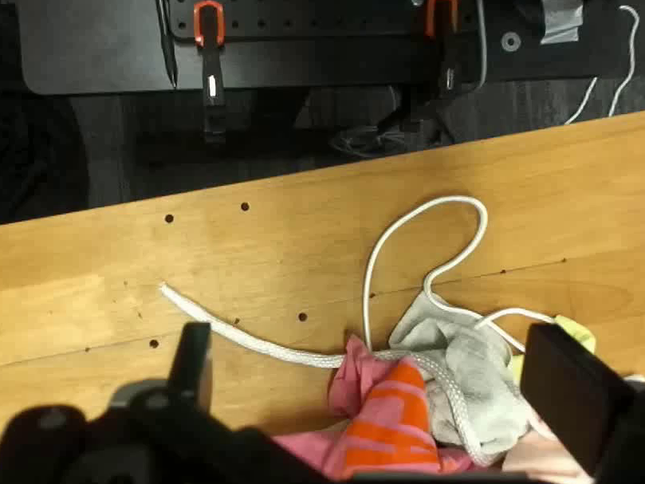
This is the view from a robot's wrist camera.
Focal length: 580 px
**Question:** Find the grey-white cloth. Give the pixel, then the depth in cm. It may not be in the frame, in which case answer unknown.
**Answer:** column 469, row 359, 57 cm

